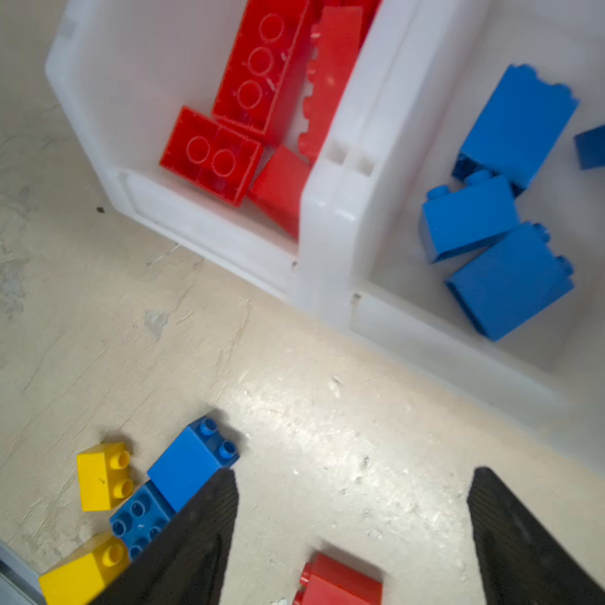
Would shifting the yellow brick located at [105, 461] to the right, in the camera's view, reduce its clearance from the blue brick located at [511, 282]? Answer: Yes
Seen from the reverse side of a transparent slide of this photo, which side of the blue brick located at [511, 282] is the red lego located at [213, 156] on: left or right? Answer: Right
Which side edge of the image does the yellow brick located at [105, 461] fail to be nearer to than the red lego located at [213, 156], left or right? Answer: Right
